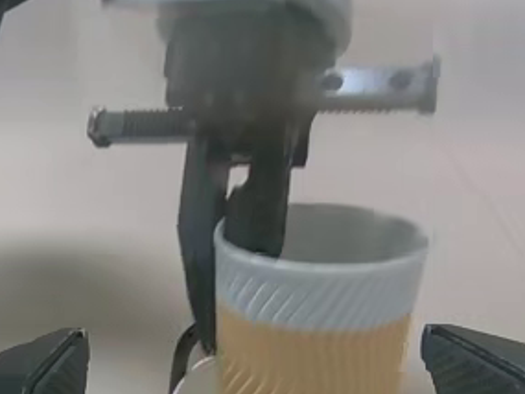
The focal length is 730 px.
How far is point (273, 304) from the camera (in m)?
0.204
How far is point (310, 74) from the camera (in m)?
0.205
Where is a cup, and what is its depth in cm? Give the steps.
Pixel: (314, 321)
Opposite edges: (218, 349), (404, 349)
Size in pixels = 404 - 218 = 186 px
Real size ≈ 5.6 cm
Depth = focal length · real size / size in pixels = 730 · 5.6 / 186 = 22.0 cm
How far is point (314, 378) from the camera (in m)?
0.213
